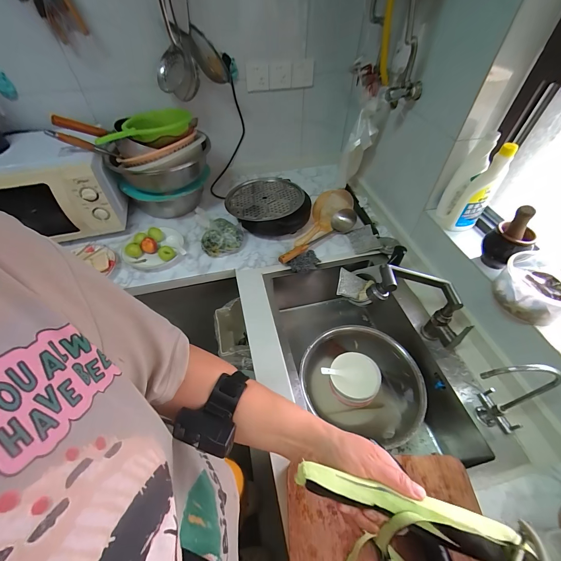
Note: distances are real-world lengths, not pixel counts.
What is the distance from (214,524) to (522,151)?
0.98m

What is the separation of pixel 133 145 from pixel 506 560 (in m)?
1.12

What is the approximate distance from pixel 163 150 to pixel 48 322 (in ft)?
2.66

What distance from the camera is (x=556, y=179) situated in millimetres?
679

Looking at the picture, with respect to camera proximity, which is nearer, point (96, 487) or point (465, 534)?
point (96, 487)

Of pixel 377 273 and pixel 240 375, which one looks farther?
pixel 377 273

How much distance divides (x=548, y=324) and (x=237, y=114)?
1266 millimetres

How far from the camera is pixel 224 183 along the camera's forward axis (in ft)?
3.90

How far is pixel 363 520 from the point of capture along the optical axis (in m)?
0.29

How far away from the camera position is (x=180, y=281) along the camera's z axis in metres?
0.90

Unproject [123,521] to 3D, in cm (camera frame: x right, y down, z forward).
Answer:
(-10.3, 15.8, 18.0)

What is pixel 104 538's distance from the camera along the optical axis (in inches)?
6.58

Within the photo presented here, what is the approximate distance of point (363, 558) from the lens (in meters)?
0.46

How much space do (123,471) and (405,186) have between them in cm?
111.4

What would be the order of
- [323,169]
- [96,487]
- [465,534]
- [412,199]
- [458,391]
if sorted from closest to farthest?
[96,487] → [465,534] → [458,391] → [412,199] → [323,169]

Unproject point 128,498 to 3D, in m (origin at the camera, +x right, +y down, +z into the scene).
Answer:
(-0.104, 0.149, 0.188)

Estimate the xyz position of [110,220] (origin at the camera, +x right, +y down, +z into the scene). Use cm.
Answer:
(-57.7, -20.4, 92.9)

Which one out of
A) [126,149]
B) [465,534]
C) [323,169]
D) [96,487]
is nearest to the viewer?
[96,487]

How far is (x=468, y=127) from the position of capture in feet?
2.23

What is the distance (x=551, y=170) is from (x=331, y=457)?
0.84 meters

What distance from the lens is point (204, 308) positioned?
3.037 ft

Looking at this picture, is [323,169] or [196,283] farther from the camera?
[323,169]

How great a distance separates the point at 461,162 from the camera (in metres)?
0.72
